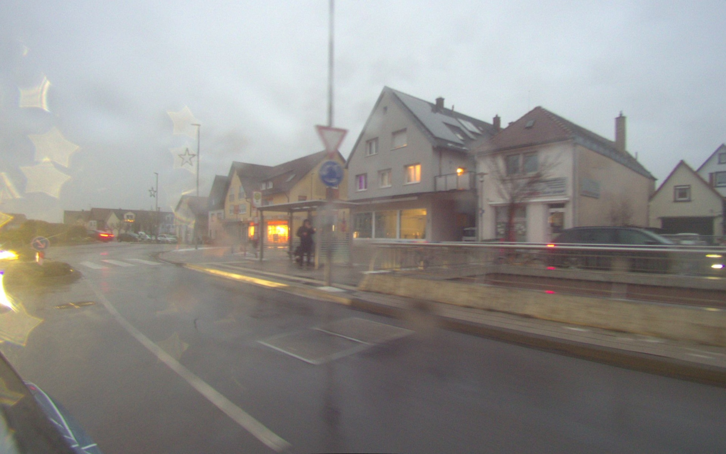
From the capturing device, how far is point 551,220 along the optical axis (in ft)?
68.3

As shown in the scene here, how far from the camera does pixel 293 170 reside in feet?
172

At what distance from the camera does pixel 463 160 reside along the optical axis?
92.1 feet

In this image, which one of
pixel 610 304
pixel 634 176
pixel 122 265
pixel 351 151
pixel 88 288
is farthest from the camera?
pixel 351 151

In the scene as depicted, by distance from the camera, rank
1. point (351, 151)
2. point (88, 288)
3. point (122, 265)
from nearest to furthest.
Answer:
1. point (88, 288)
2. point (122, 265)
3. point (351, 151)

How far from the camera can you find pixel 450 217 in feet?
89.2

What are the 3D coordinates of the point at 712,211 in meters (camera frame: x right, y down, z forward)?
(25.60, -0.98, 27.22)

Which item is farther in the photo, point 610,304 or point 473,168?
point 473,168

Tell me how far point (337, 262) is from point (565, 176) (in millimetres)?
14106

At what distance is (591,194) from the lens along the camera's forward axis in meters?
20.9

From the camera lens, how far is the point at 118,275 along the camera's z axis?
1279 cm

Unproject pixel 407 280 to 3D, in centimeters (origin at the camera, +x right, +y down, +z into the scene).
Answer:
(98, 105, 739)

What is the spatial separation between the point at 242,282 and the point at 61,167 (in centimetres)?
697

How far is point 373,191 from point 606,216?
52.6 feet

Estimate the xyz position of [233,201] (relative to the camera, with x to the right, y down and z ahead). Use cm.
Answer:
(-1966, -370, 5980)

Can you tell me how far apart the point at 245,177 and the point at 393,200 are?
36539 mm

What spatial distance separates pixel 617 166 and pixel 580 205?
6.67 metres

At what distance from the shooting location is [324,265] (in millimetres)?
13825

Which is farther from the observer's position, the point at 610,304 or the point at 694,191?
the point at 694,191

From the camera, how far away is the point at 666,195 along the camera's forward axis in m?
29.2

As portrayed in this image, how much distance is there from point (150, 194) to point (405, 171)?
3262 centimetres

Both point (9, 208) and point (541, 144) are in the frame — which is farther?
point (541, 144)

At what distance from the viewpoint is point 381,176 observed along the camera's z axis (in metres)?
30.7
